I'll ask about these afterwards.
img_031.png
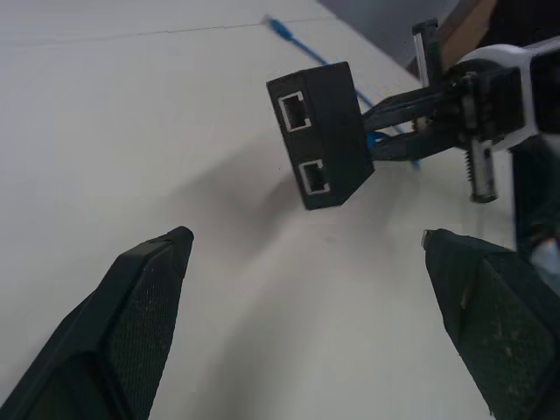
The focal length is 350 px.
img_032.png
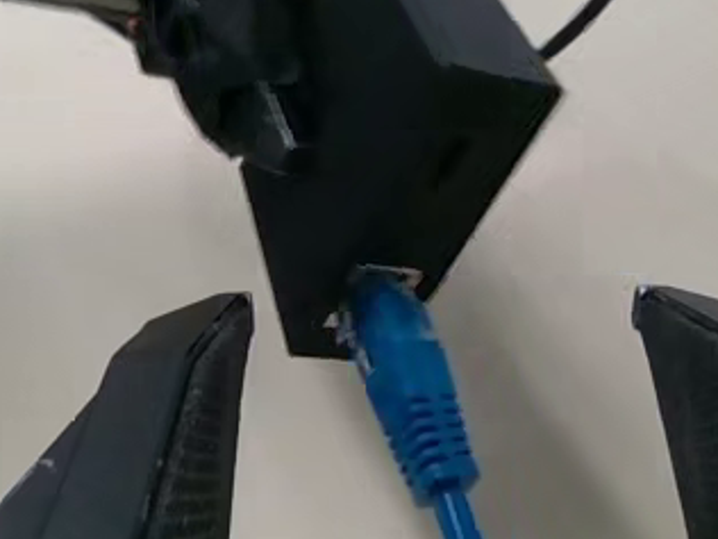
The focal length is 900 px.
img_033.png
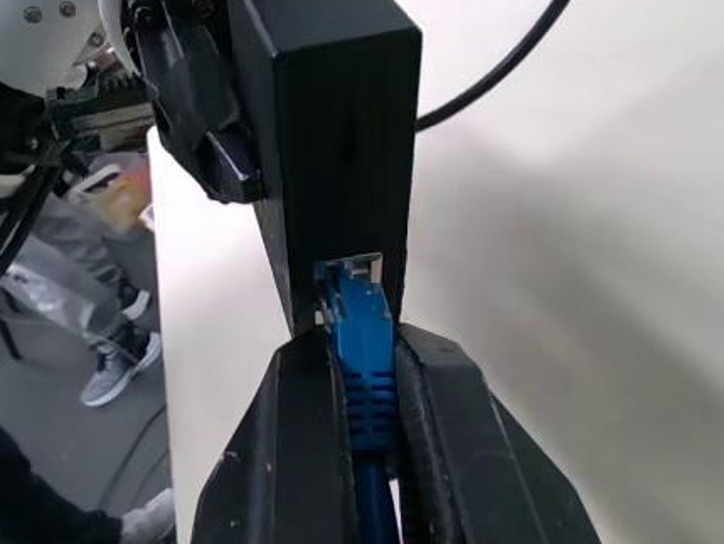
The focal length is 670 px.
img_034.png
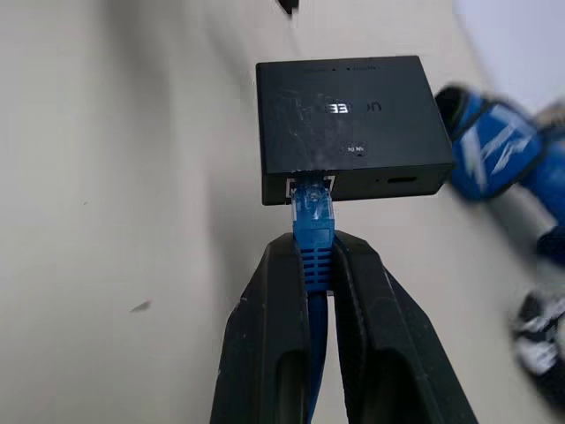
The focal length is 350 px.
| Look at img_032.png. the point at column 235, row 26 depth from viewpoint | 5.5in. |
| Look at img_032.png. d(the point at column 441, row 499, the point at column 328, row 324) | 1.5in. |
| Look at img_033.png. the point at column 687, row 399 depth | 7.5in. |
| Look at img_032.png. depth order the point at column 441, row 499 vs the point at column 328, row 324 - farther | The point at column 328, row 324. |
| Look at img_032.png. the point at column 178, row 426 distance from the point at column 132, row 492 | 0.3in. |
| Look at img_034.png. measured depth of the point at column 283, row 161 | 3.7in. |
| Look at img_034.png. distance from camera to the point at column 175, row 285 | 5.4in. |
